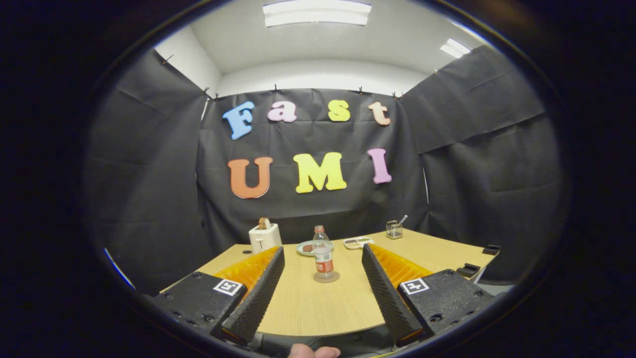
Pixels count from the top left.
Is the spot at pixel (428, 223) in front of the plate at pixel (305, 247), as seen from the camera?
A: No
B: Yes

A

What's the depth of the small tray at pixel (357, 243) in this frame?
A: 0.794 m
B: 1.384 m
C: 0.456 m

A

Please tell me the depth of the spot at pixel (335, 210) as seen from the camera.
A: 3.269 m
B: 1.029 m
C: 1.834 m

B

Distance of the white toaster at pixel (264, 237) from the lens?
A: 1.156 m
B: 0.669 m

B

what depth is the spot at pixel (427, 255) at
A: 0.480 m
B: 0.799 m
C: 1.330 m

A

